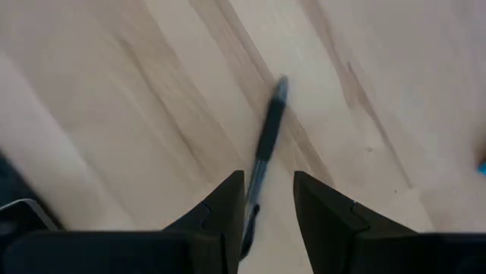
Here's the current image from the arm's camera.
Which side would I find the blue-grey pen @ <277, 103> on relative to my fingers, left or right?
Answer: Right.
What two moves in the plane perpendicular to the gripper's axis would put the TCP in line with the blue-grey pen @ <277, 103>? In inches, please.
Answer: Right 0.4 in, up 0.8 in.
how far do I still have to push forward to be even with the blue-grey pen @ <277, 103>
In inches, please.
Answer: 2.4 in.
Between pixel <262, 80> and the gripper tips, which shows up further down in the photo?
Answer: The gripper tips.
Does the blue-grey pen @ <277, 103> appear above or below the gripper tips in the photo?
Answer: Above.
